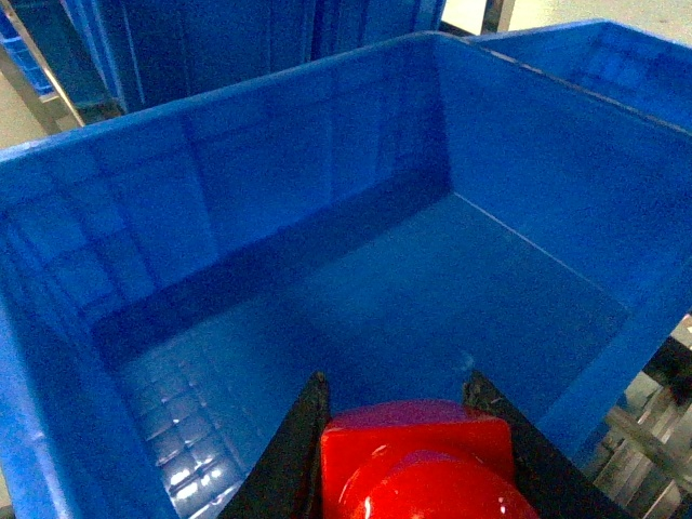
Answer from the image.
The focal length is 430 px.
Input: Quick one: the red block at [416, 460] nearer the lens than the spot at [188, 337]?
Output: Yep
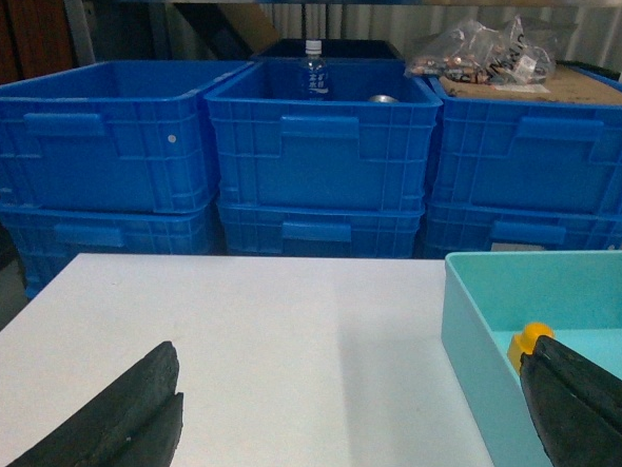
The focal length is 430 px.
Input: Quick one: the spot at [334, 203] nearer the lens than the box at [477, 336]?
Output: Nope
